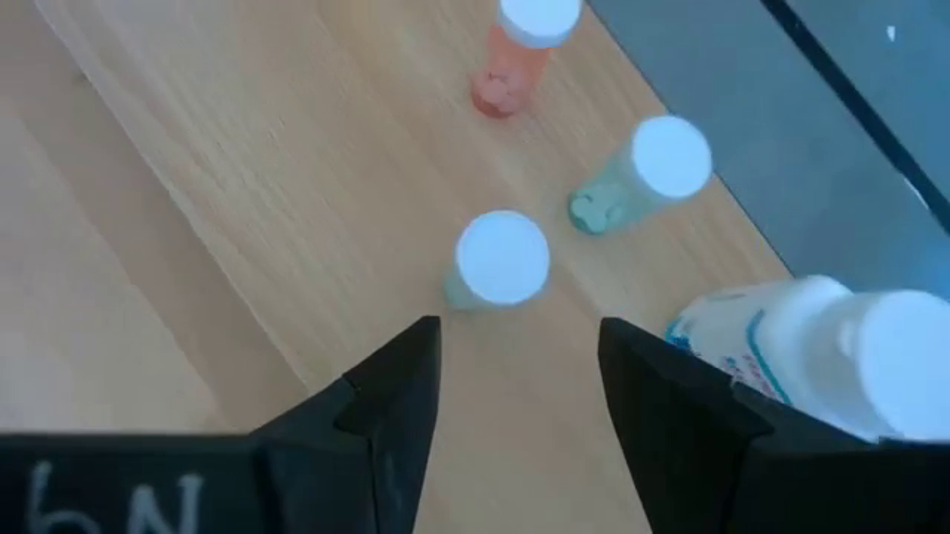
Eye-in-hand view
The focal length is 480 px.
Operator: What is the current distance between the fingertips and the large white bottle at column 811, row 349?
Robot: 8.9 centimetres
